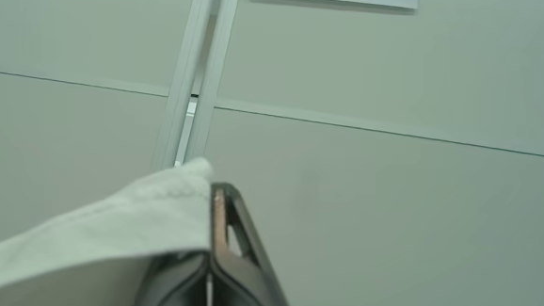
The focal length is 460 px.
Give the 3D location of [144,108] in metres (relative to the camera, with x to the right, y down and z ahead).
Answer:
(-0.214, -0.074, 0.756)

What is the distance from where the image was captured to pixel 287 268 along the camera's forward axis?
27.43 inches

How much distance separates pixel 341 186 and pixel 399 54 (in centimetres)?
26.7

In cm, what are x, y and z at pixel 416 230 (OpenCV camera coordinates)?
(21.4, 11.7, 74.2)

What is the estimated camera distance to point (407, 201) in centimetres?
75.6

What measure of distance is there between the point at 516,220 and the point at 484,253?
75mm

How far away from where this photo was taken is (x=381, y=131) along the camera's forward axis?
795mm

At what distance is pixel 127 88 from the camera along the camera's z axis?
2.521 ft

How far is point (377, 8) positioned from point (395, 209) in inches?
14.69

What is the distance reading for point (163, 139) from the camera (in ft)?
2.44

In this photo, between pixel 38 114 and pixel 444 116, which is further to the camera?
pixel 444 116

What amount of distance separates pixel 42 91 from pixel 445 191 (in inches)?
26.58

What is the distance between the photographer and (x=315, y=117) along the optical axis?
0.79 m

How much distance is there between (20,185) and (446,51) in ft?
2.46

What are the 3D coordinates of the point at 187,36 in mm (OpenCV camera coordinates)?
(-151, -208, 816)

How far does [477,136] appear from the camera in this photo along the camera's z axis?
2.642ft

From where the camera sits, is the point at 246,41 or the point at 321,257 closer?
the point at 321,257

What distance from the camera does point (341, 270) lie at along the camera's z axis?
706 millimetres

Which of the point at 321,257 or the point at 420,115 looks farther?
the point at 420,115

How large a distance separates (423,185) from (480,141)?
123 mm

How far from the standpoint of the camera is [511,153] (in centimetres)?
80.1
